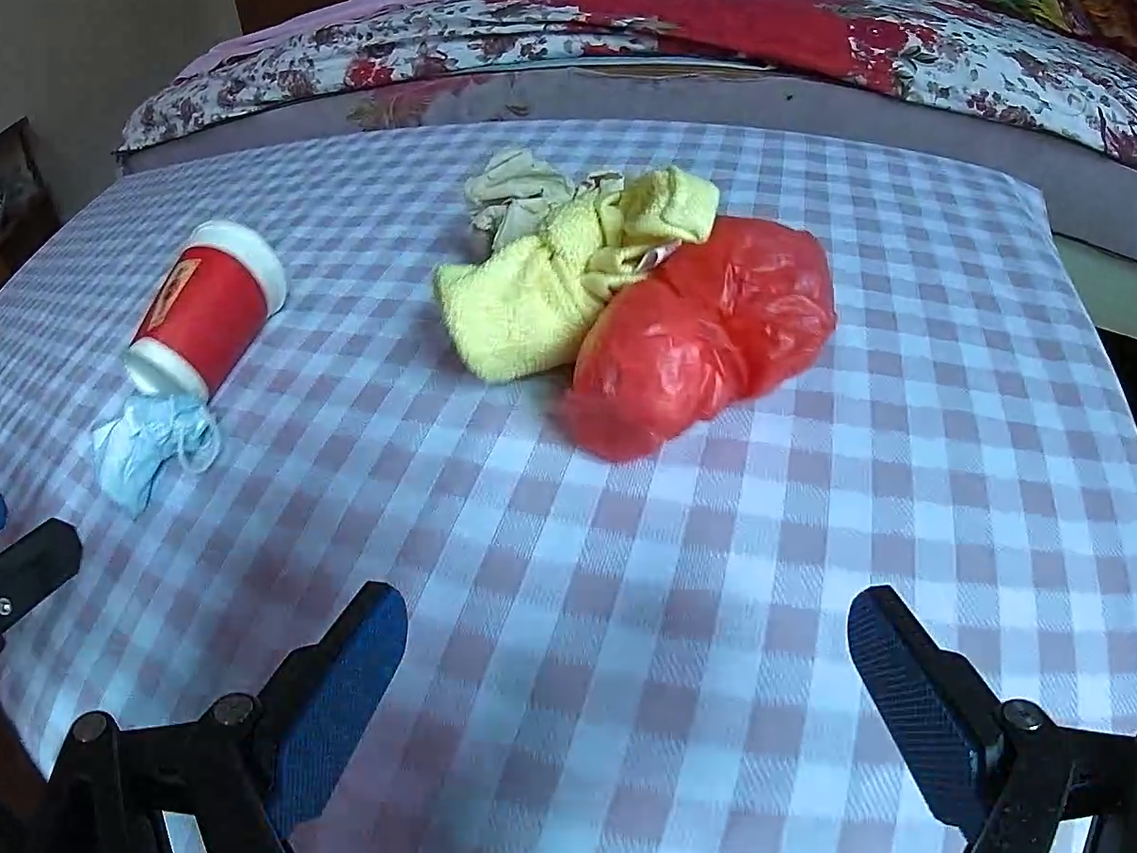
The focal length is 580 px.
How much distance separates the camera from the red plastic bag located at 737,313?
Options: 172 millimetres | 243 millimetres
172 millimetres

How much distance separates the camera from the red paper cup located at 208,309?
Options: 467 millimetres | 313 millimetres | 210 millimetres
210 millimetres

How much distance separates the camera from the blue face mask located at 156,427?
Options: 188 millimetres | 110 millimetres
188 millimetres

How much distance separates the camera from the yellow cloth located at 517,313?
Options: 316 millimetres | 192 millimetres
192 millimetres

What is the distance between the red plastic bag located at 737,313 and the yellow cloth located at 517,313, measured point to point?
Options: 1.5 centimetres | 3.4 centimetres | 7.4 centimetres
7.4 centimetres

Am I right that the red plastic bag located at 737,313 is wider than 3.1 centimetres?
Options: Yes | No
Yes

